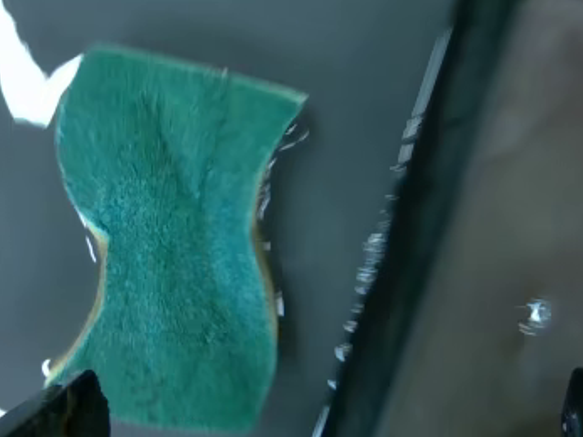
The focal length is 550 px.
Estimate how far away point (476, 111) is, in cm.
18.3
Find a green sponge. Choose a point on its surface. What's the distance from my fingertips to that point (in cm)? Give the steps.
Where the fingertips would meet: at (331, 398), depth ≈ 9.5 cm
Green sponge: at (170, 126), depth ≈ 16.9 cm
Forward = object depth - fingertip depth = 16.9 - 9.5 = 7.4 cm
Right of the fingertips ≈ -5.1 cm
Down from the fingertips ≈ -5.8 cm
Total distance = √(forward² + right² + down²) = √(7.4² + (-5.1)² + (-5.8)²) = 10.7 cm
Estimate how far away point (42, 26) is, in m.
0.177
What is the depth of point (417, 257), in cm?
18.8
